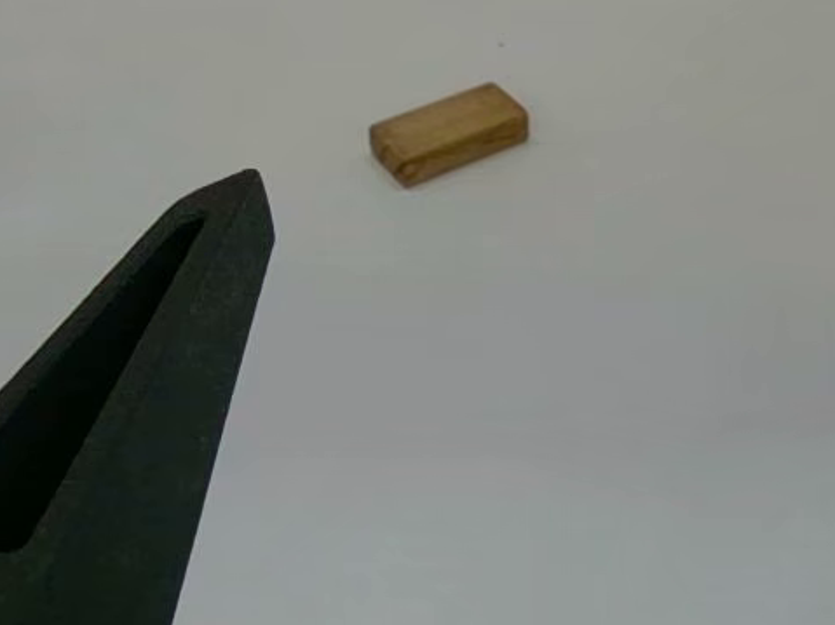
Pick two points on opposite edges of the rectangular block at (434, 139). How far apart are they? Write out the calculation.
Physical span ≈ 7.0 cm
Edges: (377, 161), (524, 106)
Span in pixels = √((524 − 377)² + (161 − 106)²) = 157 px
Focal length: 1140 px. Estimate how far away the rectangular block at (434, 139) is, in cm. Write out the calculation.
Depth = focal length × physical span / span in pixels = 1140 × 7.0 / 157 = 50.8 cm
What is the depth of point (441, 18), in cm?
58.6
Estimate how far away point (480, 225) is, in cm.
47.2
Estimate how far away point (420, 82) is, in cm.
54.4
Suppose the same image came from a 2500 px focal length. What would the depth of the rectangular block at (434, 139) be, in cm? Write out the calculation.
Depth = focal length × physical span / span in pixels = 2500 × 7.0 / 157 = 111.5 cm
